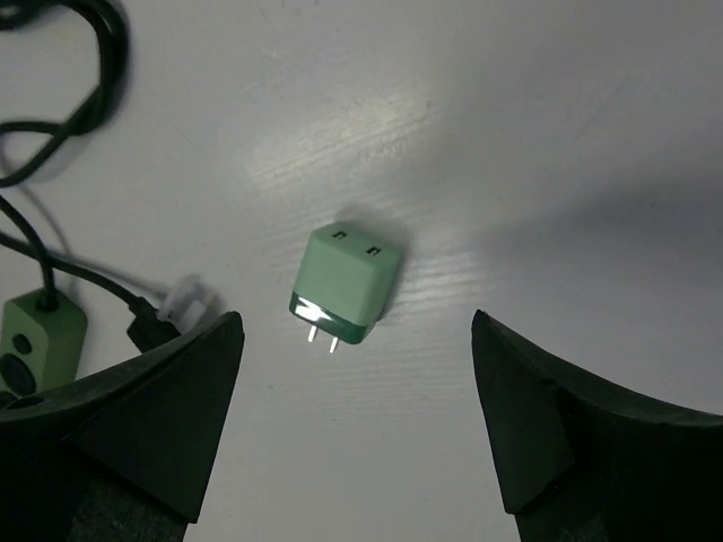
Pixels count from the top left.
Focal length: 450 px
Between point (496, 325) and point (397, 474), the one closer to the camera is point (496, 325).
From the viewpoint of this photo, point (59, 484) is 0.064 metres away.
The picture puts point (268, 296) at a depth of 0.252 metres.
